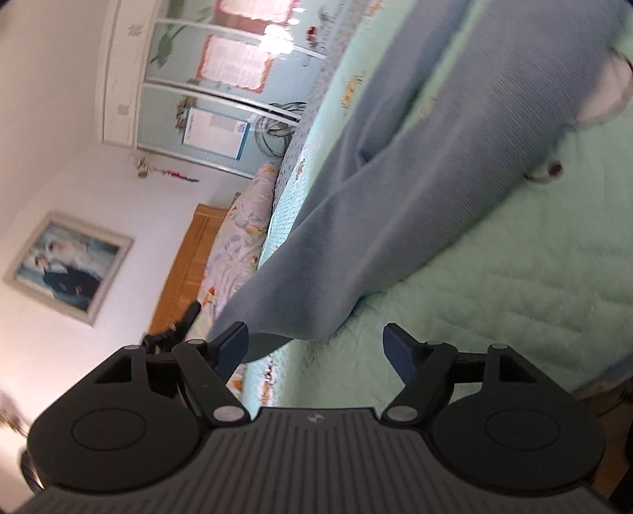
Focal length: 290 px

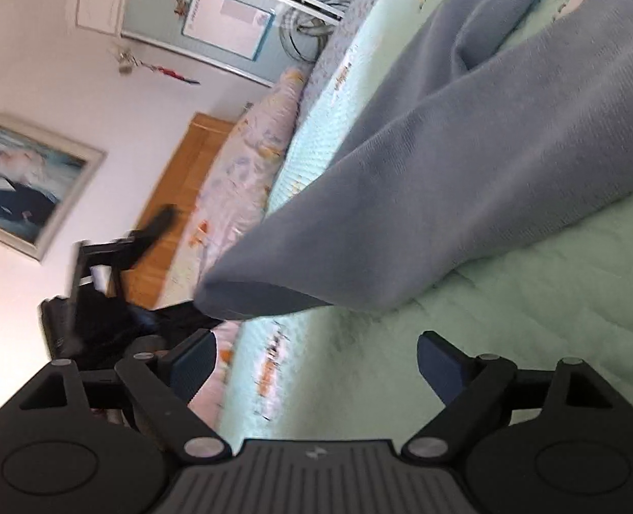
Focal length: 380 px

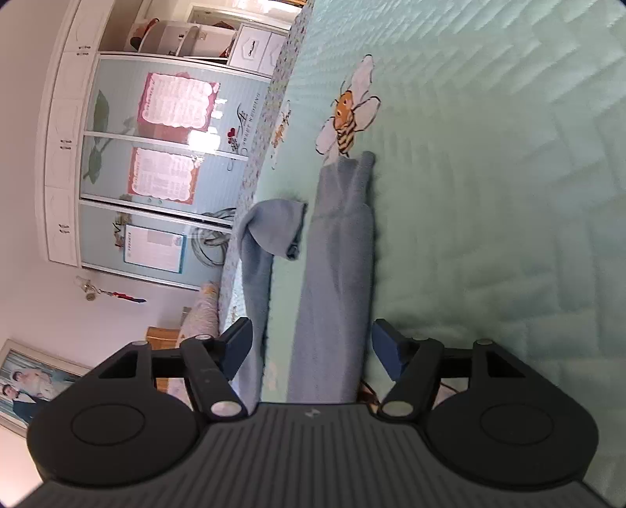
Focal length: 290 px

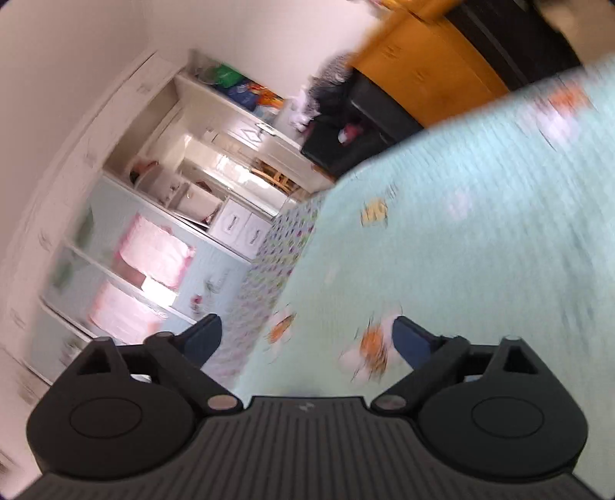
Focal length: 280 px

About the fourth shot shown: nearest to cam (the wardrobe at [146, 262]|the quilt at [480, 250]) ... the quilt
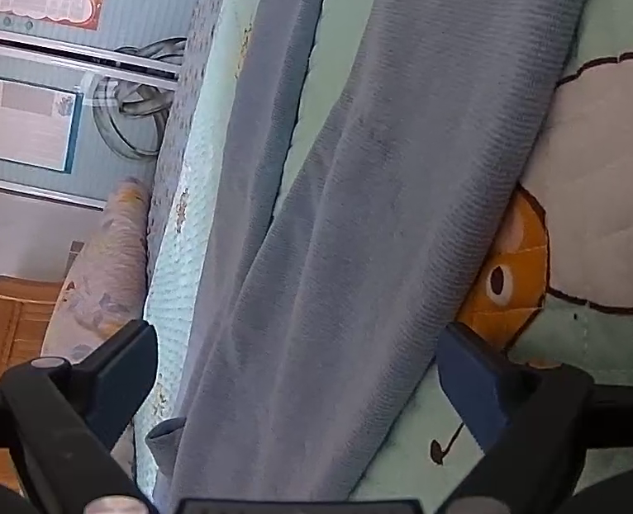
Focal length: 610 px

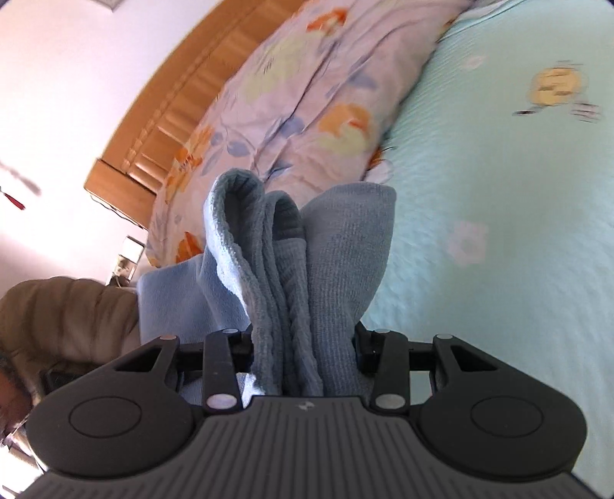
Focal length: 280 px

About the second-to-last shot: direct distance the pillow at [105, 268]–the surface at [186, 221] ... 0.637 metres
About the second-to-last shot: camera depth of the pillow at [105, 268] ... 1.560 metres
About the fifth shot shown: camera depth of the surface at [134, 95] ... 2.632 metres
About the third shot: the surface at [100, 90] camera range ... 1.695 metres
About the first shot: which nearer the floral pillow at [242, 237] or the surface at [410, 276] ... the surface at [410, 276]
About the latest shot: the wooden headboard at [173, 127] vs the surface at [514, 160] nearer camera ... the surface at [514, 160]
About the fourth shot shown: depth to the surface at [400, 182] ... 0.607 metres
